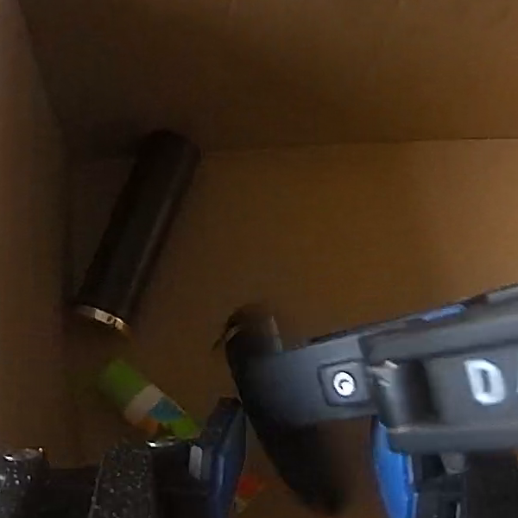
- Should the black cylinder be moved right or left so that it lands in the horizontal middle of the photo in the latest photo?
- right
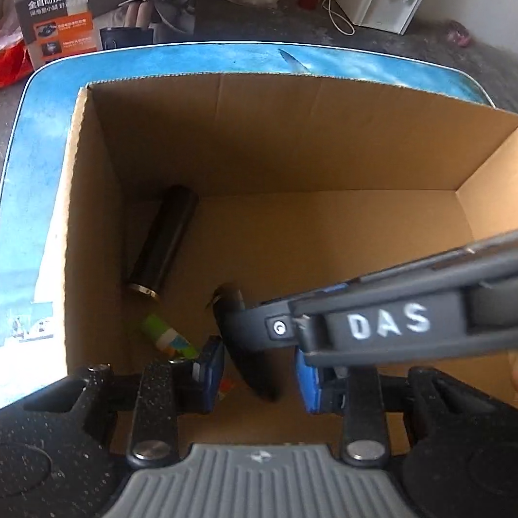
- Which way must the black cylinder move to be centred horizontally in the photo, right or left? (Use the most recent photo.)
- right
